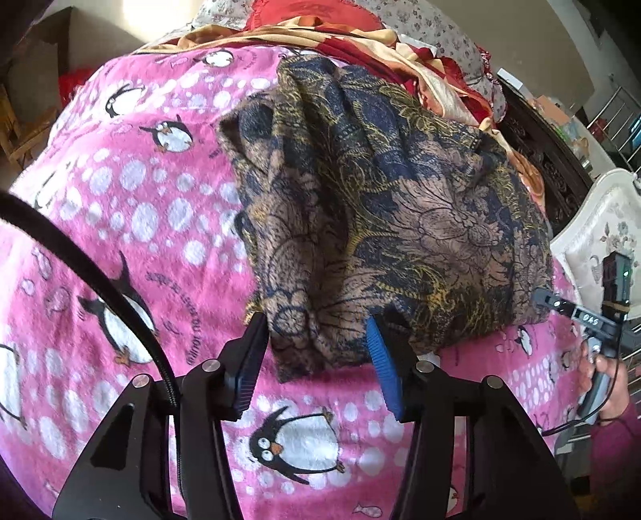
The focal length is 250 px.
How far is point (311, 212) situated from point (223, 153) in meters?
0.092

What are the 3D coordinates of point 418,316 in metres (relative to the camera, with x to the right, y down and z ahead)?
(0.059, 0.032, 0.133)

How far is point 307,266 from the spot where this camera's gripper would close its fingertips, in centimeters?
3.5

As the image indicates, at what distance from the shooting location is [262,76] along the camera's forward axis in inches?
7.66

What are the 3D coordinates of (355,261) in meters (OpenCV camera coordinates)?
(0.023, 0.000, 0.149)

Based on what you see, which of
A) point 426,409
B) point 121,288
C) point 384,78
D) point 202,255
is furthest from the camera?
point 384,78

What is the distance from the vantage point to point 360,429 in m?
0.125

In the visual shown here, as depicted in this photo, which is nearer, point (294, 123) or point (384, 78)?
point (294, 123)

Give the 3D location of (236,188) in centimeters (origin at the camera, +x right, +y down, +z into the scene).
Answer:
(-5.6, -5.1, 15.9)

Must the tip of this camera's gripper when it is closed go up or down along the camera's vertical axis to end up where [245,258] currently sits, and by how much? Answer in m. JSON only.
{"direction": "up", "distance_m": 0.037}

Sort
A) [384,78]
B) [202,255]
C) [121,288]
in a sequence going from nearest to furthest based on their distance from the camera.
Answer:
[121,288] < [202,255] < [384,78]

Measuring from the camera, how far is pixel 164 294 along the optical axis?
116mm

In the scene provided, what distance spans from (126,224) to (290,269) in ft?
0.342

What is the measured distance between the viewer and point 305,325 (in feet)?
0.365

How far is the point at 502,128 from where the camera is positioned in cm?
91.4

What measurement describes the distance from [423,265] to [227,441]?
6.26 inches

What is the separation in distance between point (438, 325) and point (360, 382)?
6.1 centimetres

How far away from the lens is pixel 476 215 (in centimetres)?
20.7

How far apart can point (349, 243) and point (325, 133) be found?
86 mm

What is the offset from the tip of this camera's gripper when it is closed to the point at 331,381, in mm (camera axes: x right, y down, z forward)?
(8, 35, 2)

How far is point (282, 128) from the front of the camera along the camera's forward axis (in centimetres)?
13.9

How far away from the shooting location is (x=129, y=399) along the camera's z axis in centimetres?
5.1

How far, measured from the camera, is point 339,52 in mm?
247

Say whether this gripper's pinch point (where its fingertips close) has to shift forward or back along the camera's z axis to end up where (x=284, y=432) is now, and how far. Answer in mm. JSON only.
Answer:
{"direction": "back", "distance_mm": 20}

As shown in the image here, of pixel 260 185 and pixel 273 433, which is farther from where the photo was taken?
pixel 260 185

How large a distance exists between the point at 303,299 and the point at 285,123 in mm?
112

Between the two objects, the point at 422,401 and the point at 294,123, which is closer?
the point at 422,401
